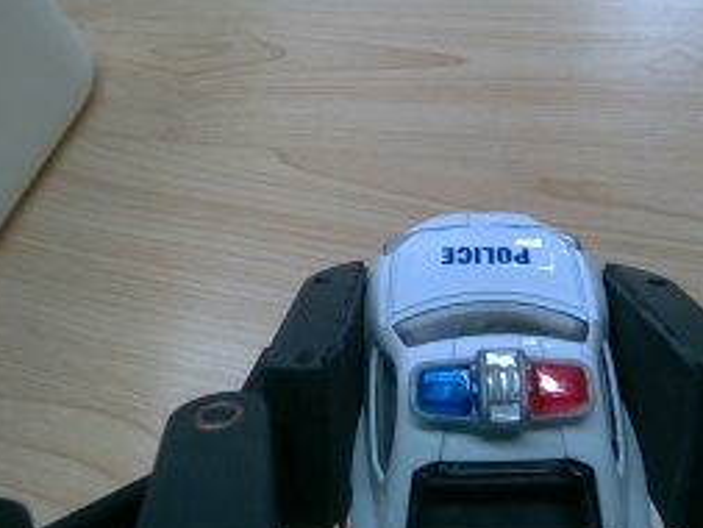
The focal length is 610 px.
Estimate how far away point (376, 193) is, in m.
0.195
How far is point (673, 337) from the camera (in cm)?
7.7
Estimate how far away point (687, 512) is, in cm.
7.5
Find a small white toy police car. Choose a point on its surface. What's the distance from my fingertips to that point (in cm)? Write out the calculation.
Where the fingertips would meet: at (480, 312), depth ≈ 11.2 cm
Small white toy police car: at (501, 512), depth ≈ 7.6 cm
Ahead = object depth - fingertip depth = 7.6 - 11.2 = -3.6 cm
Right of the fingertips ≈ 0.0 cm
Down from the fingertips ≈ 2.3 cm
Total distance = √(ahead² + right² + down²) = √((-3.6)² + 0.0² + 2.3²) = 4.3 cm
